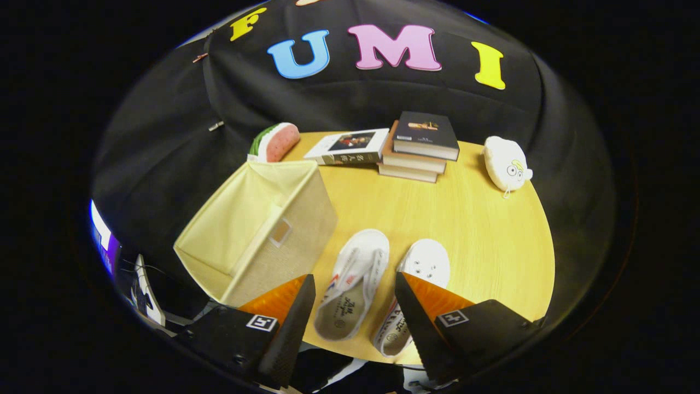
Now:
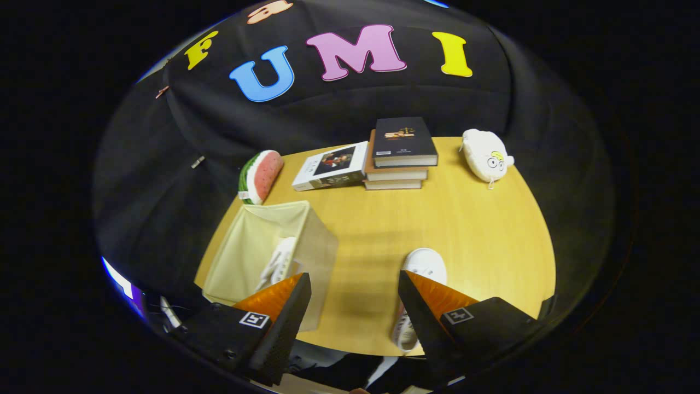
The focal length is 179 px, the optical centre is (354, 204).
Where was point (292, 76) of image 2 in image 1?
[327, 59]
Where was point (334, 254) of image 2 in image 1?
[330, 232]
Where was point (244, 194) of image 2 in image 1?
[253, 158]
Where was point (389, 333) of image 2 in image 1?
[371, 332]
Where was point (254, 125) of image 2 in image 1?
[279, 99]
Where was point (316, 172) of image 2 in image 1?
[331, 148]
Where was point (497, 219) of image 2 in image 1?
[508, 226]
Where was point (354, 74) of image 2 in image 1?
[388, 67]
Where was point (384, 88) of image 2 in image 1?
[416, 85]
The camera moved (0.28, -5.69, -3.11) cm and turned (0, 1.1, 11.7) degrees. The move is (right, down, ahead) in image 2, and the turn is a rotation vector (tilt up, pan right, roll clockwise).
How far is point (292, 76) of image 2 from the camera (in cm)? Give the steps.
Match in image 1: (327, 59)
Lens distortion: too large to triangulate
Depth ≈ 54.5 cm
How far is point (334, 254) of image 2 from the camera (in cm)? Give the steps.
Match in image 1: (330, 232)
Lens distortion: too large to triangulate
Depth ≈ 40.0 cm
